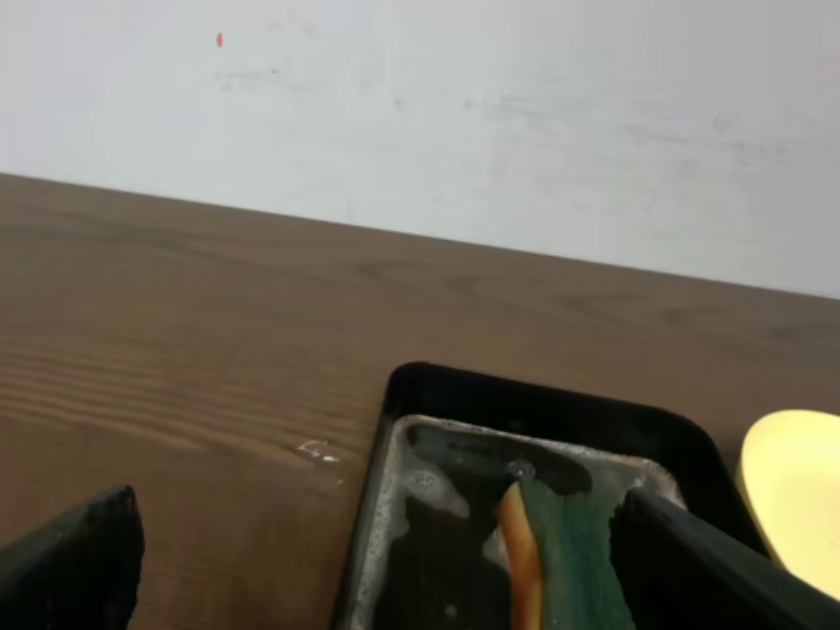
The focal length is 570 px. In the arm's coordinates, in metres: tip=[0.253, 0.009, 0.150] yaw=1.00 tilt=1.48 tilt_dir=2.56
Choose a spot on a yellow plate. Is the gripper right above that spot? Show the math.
Yellow plate: at (835, 482)
Spot straight below the gripper: below the image
Offset right in the image ≈ 0.279 m
Offset up in the image ≈ 0.163 m
Image right, in the arm's axes = (cos(yaw), sin(yaw)) = (cos(1.00), sin(1.00)) = (0.540, 0.841)
Image up, in the arm's axes = (-sin(yaw), cos(yaw)) = (-0.841, 0.540)
Move = offset right × image right + offset up × image up = 0.279 × (0.540, 0.841) + 0.163 × (-0.841, 0.540) = (0.014, 0.323) m
Target = tip + move = (0.253, 0.009) + (0.014, 0.323) = (0.267, 0.332) m
Length of the move = √(0.014² + 0.323²) = 0.323 m
Lined up (within 0.02 m)? 0.323 ≥ 0.02, so no
